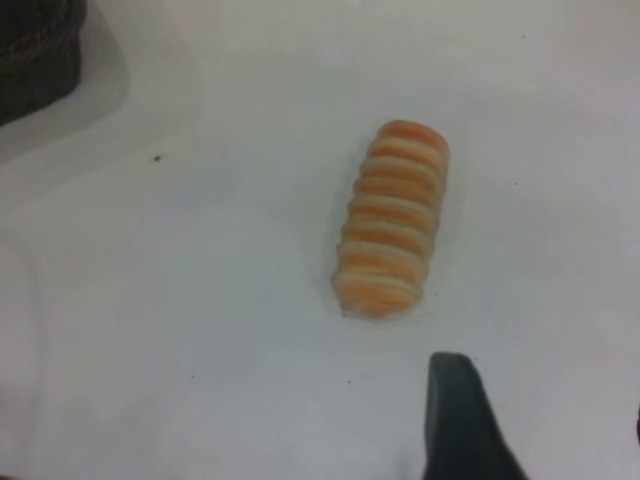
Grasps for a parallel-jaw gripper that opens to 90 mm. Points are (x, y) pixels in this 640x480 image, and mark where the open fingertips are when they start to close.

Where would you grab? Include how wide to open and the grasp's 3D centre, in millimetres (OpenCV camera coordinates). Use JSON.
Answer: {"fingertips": [[333, 210], [450, 237]], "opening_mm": 85, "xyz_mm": [54, -15, 435]}

